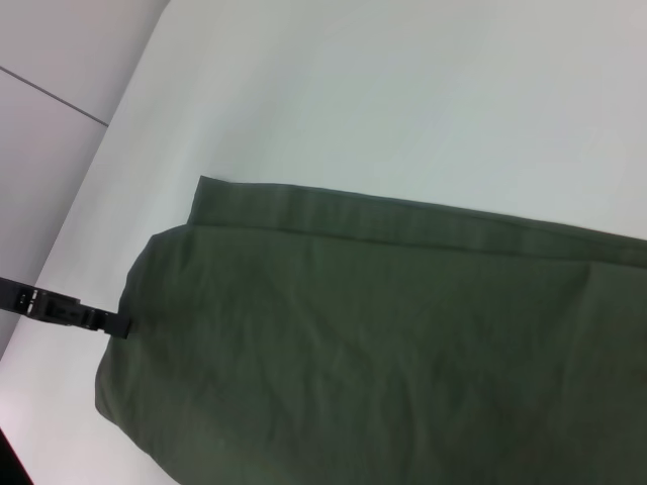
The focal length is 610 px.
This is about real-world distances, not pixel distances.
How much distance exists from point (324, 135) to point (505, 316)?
226 mm

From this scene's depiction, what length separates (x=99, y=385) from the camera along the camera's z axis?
0.55 m

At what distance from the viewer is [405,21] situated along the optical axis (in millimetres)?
455

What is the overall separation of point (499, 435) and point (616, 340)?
0.227 ft

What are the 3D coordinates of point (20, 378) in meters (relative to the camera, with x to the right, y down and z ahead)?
(-0.364, 0.158, 0.728)

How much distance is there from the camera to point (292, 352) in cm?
40.8

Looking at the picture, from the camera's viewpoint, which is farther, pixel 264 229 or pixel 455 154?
pixel 264 229

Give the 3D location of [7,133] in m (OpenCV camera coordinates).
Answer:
(-0.408, -0.140, 0.783)

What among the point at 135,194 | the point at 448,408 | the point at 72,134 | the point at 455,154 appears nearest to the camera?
the point at 448,408

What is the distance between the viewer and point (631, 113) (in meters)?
0.30

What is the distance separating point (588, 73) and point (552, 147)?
0.144 feet

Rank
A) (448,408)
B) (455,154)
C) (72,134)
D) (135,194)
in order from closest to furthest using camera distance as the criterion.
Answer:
(448,408) → (455,154) → (135,194) → (72,134)

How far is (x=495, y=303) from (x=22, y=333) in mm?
661

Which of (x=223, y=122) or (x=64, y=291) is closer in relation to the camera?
(x=223, y=122)

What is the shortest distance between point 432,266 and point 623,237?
10.6 cm

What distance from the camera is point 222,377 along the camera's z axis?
0.44 metres

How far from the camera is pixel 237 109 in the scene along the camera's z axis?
0.60 m

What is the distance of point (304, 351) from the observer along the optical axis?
0.40m

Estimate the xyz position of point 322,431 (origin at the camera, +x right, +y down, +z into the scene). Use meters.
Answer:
(-0.004, 0.113, 0.369)

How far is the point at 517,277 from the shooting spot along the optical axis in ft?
1.03

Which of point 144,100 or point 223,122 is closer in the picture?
point 223,122

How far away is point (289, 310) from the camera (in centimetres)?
42.4

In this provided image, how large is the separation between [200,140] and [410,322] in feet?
1.19
